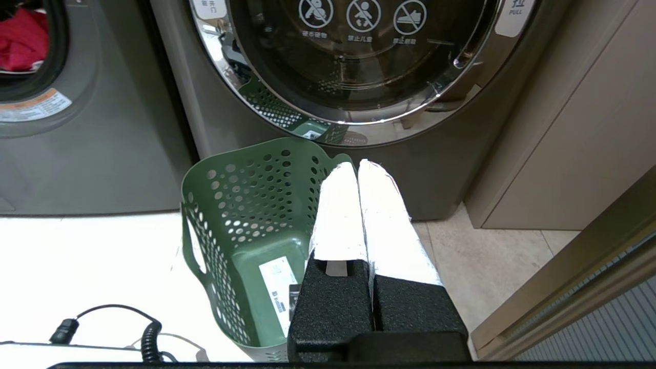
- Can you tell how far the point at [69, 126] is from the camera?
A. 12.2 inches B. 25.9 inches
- B
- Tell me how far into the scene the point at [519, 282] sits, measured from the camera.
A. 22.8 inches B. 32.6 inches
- B
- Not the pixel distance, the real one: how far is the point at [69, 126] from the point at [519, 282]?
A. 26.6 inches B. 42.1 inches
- B
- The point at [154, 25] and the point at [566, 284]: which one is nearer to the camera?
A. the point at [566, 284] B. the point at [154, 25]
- A
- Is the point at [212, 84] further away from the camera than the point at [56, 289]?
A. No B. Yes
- A
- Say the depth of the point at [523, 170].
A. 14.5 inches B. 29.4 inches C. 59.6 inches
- B
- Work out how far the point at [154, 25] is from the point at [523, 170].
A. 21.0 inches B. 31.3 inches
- B
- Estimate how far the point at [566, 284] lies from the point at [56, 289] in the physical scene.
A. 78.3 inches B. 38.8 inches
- B
